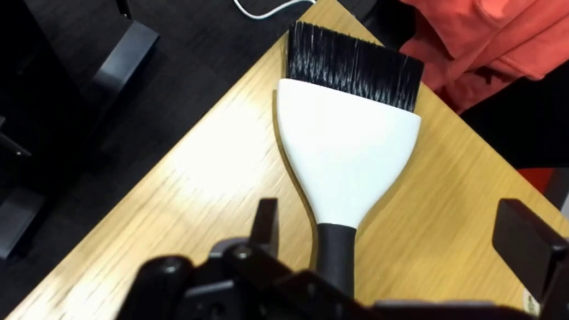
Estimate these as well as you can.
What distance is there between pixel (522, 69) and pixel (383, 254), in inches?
14.5
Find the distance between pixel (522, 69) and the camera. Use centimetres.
54.7
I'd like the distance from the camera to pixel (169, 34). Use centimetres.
119.3
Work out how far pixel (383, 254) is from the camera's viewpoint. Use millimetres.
374
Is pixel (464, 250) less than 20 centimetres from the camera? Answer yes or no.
no
